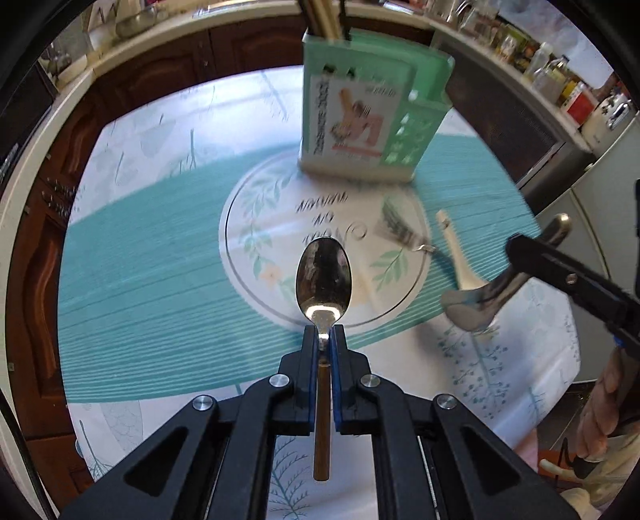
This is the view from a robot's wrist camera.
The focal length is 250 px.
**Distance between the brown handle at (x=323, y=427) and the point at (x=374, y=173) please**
roughly 22.8 centimetres

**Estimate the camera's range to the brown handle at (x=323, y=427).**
roughly 9.8 centimetres

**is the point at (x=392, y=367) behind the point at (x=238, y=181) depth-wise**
nope

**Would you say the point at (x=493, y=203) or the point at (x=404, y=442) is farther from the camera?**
the point at (x=493, y=203)

